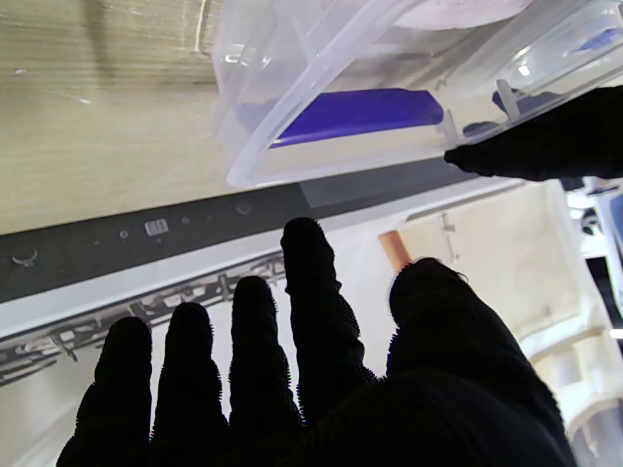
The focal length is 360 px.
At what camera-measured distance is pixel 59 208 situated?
0.32m

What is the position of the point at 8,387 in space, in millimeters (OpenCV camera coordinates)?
(-284, 145, 306)

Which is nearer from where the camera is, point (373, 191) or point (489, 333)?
point (489, 333)

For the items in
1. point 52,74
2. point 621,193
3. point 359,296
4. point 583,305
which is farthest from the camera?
point 621,193

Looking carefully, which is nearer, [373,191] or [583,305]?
[373,191]

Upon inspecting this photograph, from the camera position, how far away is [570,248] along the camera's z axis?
878 millimetres

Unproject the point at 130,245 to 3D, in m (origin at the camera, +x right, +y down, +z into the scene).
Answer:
(-0.218, 0.014, 0.409)

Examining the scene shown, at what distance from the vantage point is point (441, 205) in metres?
0.74

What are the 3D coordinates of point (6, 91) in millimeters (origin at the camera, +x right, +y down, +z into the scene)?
(-139, -65, 149)

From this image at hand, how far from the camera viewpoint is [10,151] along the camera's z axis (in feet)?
0.65

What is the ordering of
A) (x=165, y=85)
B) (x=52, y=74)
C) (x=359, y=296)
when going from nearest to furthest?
1. (x=52, y=74)
2. (x=165, y=85)
3. (x=359, y=296)

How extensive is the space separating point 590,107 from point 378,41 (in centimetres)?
14.0

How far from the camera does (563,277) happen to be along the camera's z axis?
861mm

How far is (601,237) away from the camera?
1.28 m

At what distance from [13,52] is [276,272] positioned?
404 millimetres

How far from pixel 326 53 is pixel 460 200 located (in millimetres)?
747

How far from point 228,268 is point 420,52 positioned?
334 millimetres

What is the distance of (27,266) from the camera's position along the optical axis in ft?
1.14

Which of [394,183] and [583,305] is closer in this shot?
[394,183]

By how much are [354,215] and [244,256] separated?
0.22 meters

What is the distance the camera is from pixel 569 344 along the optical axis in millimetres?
852

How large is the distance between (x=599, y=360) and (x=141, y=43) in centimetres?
111.3

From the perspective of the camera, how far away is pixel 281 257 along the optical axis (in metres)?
0.52
